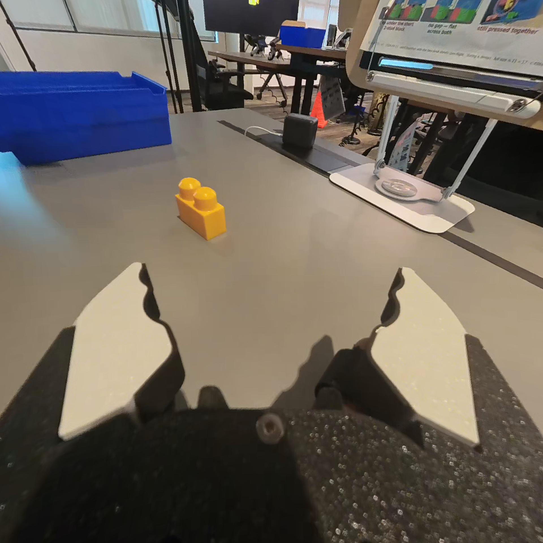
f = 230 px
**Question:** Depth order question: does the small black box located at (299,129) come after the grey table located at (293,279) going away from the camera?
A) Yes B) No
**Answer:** A) Yes

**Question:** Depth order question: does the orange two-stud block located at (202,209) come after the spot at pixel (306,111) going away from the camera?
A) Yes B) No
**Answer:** B) No

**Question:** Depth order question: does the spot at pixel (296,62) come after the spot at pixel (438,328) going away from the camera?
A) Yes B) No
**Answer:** A) Yes

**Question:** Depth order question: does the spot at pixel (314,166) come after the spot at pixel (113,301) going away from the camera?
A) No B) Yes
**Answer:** B) Yes

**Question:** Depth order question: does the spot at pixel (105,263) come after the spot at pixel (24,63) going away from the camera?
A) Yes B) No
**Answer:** B) No

